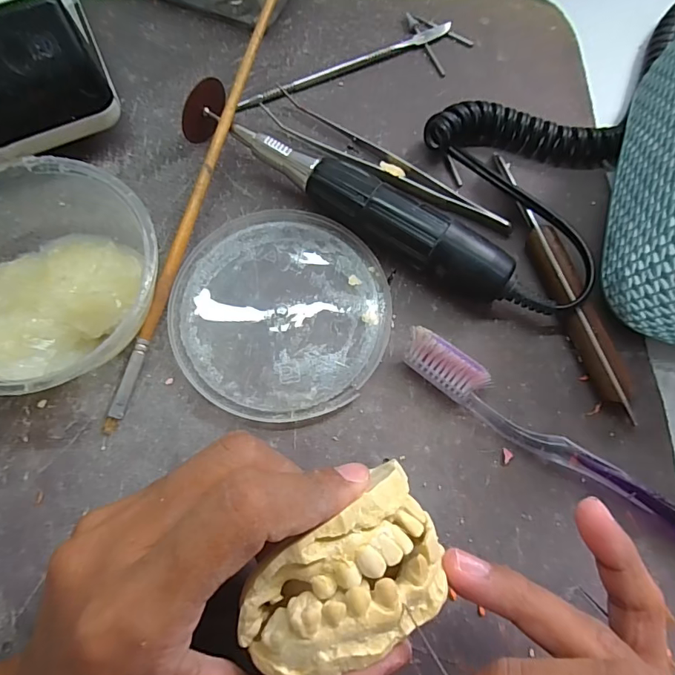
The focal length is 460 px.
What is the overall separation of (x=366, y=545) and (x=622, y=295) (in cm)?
16.2

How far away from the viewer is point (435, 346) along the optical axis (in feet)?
0.670

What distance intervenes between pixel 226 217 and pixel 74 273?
0.077m

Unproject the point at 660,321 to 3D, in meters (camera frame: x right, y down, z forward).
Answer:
(0.138, -0.007, 0.195)

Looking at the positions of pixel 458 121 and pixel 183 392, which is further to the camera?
pixel 458 121

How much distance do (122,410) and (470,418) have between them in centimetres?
16.1

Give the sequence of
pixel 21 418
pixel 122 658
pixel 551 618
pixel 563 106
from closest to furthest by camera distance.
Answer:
pixel 122 658 → pixel 551 618 → pixel 21 418 → pixel 563 106

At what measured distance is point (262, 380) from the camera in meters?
0.213

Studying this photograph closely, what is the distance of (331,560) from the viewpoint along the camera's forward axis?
0.419 feet

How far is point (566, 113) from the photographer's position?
0.261 m

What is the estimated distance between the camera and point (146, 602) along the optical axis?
4.18 inches

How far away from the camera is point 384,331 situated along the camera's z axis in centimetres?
22.2

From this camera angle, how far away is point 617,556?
0.147 meters

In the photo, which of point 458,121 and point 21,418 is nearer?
point 21,418

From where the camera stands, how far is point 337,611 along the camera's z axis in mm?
124

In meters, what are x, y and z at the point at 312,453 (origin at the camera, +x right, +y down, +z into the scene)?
(-0.011, 0.053, 0.208)

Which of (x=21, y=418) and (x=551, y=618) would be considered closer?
(x=551, y=618)

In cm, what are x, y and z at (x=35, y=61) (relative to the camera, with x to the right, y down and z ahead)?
(-12.9, -11.8, 19.5)

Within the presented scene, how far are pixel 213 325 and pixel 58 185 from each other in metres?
0.116

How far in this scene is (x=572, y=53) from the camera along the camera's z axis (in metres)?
0.270

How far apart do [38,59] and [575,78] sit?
0.278 m

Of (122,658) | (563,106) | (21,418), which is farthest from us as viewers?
(563,106)

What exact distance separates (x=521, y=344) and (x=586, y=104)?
0.496 feet
